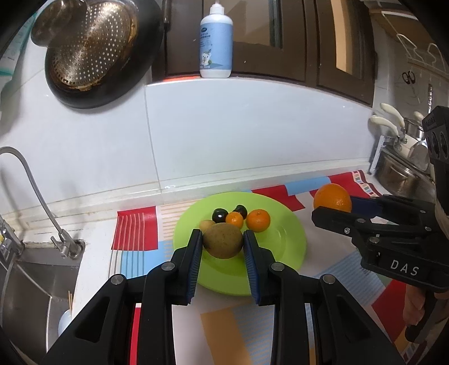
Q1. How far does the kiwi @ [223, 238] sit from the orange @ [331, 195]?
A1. About 9.7 centimeters

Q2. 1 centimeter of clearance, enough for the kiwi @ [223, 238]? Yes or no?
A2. No

